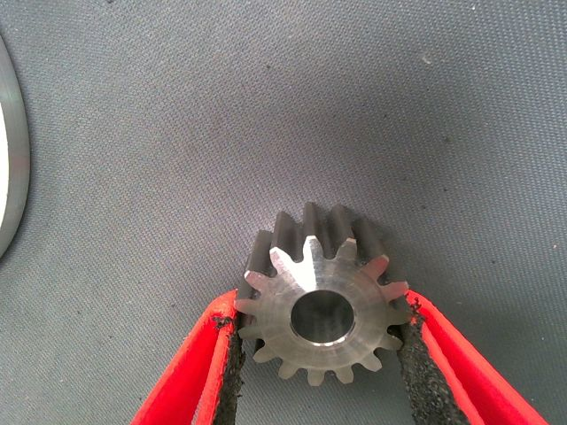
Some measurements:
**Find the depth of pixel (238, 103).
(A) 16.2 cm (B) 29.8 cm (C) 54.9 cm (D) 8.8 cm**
D

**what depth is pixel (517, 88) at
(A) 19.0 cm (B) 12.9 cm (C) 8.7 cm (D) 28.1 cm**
C

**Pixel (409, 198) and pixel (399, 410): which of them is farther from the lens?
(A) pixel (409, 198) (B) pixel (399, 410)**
B

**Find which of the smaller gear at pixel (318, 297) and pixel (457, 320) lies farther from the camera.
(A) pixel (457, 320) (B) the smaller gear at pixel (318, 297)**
A

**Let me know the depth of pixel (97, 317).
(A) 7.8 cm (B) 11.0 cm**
B

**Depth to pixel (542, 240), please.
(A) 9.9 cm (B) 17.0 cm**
A

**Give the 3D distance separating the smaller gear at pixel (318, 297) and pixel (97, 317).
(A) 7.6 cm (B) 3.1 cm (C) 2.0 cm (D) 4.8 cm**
A

